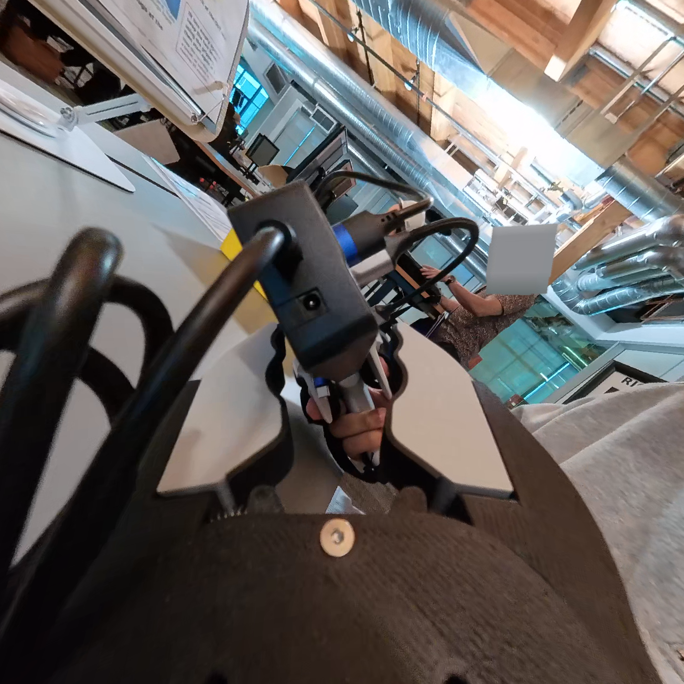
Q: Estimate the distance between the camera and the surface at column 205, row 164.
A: 228 centimeters.
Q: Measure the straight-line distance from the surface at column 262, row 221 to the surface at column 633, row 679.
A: 10 centimeters.
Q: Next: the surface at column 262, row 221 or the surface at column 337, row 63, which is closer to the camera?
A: The surface at column 262, row 221.
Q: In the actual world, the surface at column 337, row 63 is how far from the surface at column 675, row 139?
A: 449 centimeters.
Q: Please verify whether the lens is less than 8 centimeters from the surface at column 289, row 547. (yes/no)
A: Yes.
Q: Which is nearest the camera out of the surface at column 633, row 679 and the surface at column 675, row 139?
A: The surface at column 633, row 679.
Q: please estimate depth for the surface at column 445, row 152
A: 437 centimeters.
